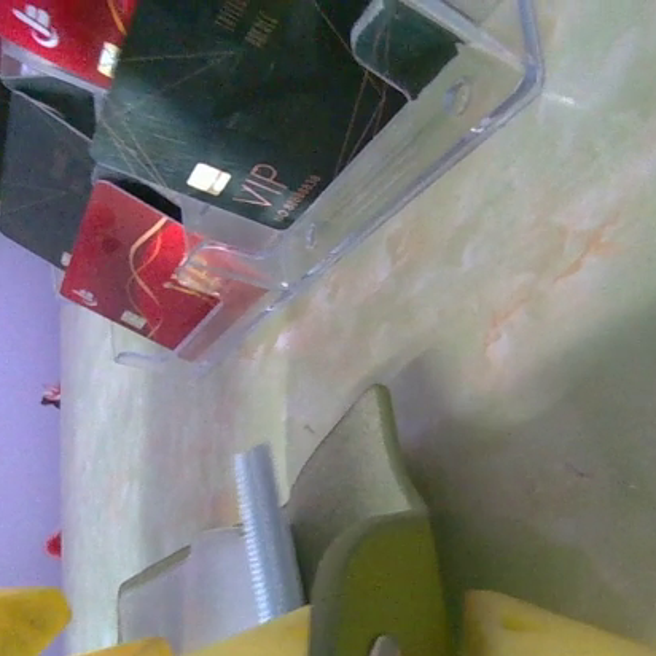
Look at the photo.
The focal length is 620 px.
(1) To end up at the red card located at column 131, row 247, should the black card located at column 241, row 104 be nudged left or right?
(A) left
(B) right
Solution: (A) left
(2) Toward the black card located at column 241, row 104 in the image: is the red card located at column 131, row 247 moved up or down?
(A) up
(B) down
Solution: (A) up
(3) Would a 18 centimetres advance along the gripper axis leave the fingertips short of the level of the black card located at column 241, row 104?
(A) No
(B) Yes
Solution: (A) No
